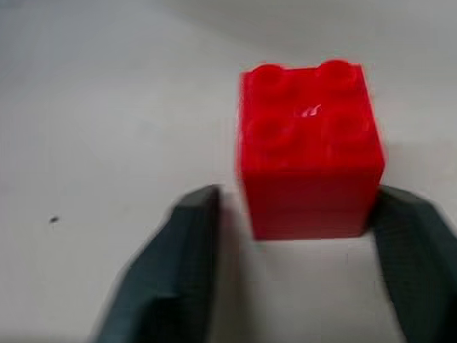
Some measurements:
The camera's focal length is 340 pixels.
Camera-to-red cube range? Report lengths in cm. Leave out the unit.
7.9

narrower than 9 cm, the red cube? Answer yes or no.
yes

